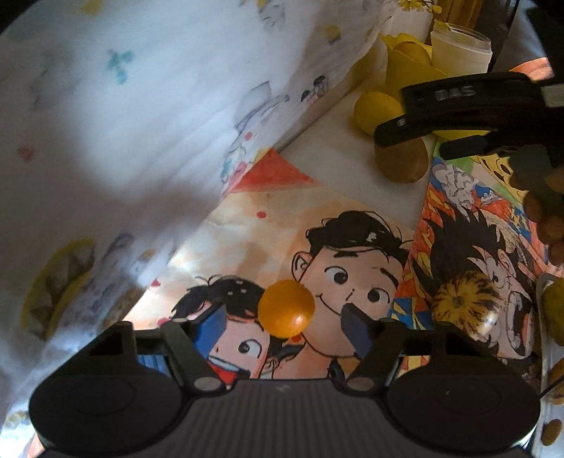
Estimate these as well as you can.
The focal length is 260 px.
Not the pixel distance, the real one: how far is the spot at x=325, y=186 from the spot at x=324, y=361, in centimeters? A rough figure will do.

15

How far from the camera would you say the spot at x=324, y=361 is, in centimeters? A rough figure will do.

15

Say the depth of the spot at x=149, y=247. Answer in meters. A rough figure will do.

0.10

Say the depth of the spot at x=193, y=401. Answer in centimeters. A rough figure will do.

5

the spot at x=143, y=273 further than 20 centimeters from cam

No.

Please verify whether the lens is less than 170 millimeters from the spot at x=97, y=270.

Yes.

